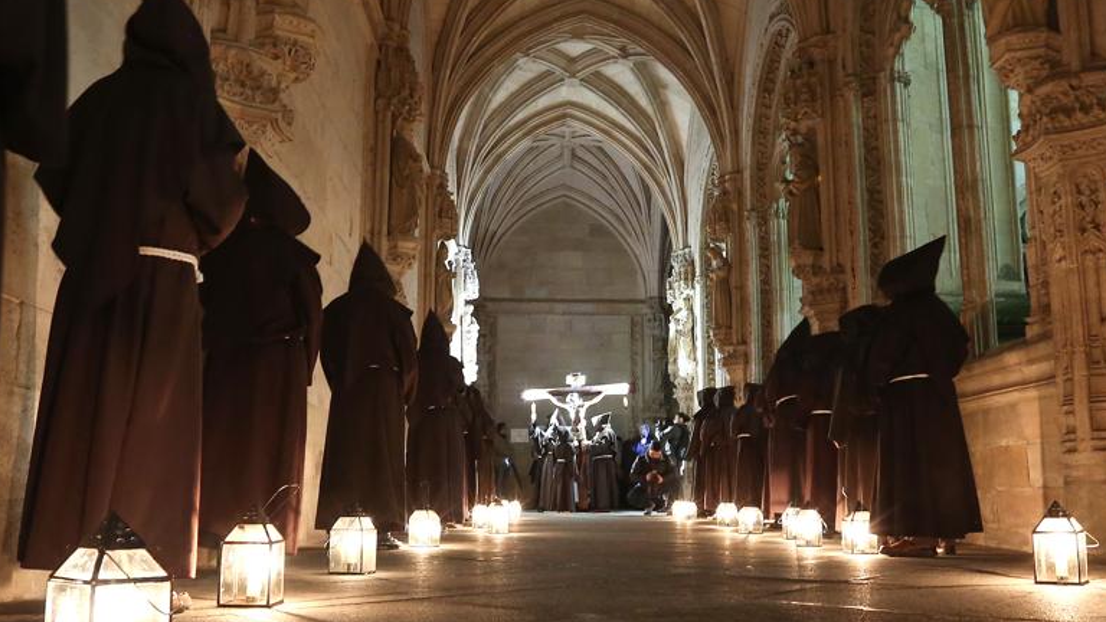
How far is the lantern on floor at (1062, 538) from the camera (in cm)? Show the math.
Edges: (1059, 501), (1059, 585)
Physical size ≈ 35.5 cm
Apparent size = 585 - 501 = 84 px
Focal length ≈ 1000 px
Depth = focal length × physical size / apparent size = 1000 × 35.5 / 84 = 422.6 cm
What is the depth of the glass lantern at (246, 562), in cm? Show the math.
Edges: (251, 520), (251, 608)
Physical size ≈ 31.0 cm
Apparent size = 608 - 520 = 88 px
Depth = focal length × physical size / apparent size = 1000 × 31.0 / 88 = 352.3 cm
